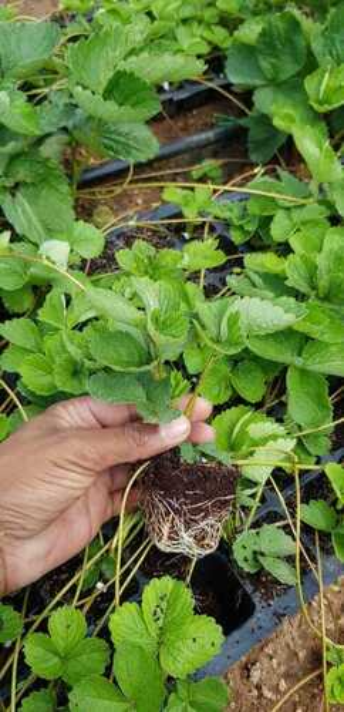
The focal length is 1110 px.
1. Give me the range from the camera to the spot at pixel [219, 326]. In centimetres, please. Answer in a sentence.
The camera is separated from the spot at pixel [219, 326] by 55.7 centimetres.
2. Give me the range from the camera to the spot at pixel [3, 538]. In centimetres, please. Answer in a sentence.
The camera is separated from the spot at pixel [3, 538] by 59.8 centimetres.
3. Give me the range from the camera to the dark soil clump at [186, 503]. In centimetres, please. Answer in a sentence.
The camera is separated from the dark soil clump at [186, 503] by 57.4 centimetres.
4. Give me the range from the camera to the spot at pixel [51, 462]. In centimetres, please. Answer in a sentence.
The camera is separated from the spot at pixel [51, 462] by 56.6 centimetres.
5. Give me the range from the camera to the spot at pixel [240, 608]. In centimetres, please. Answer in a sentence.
The camera is separated from the spot at pixel [240, 608] by 61.9 centimetres.
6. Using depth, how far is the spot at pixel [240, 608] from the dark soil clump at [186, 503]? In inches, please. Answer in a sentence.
The spot at pixel [240, 608] and the dark soil clump at [186, 503] sit about 3.3 inches from each other.
